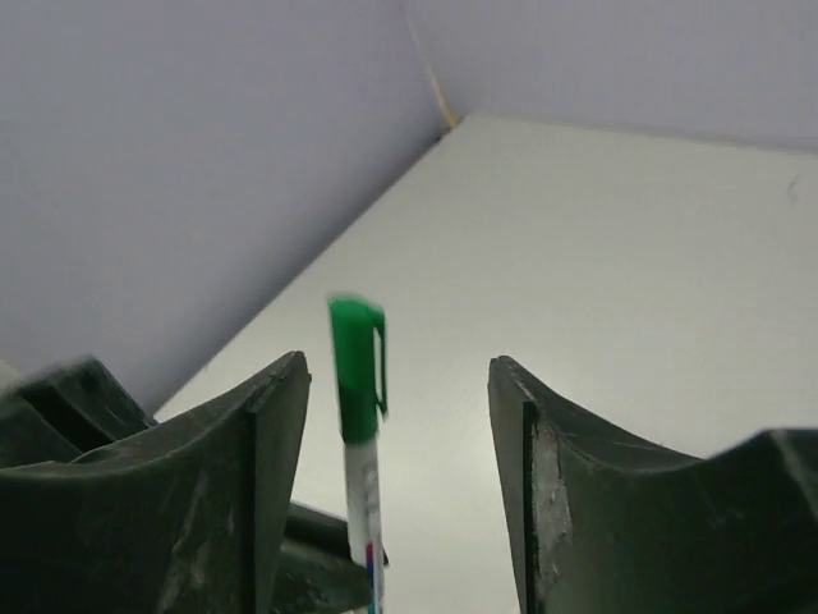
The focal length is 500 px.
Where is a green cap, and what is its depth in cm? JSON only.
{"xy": [355, 319], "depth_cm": 12.7}
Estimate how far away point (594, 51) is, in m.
0.588
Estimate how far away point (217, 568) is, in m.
0.080
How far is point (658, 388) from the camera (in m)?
0.410
